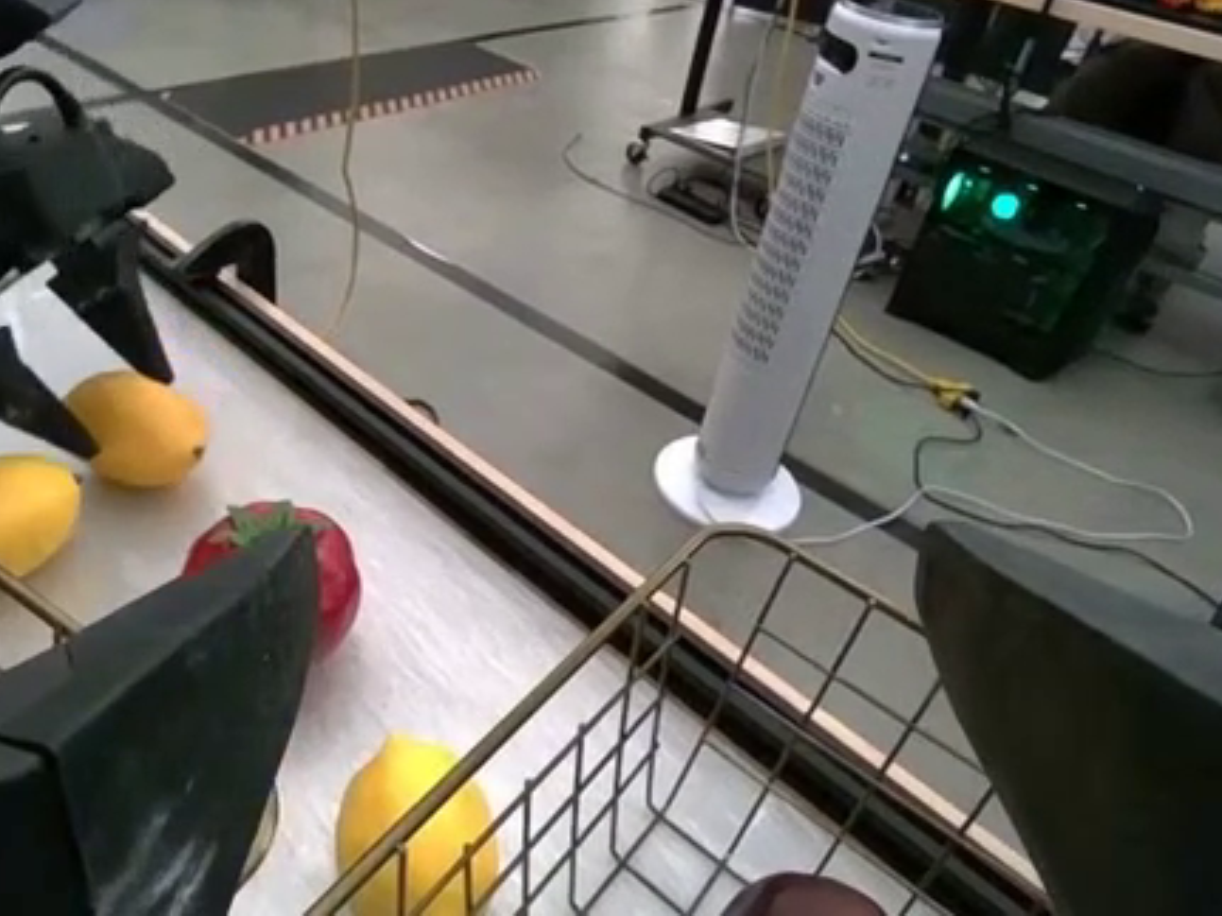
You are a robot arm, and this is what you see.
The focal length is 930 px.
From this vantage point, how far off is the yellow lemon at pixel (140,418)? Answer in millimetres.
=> 434
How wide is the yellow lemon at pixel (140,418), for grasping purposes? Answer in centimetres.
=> 4.6
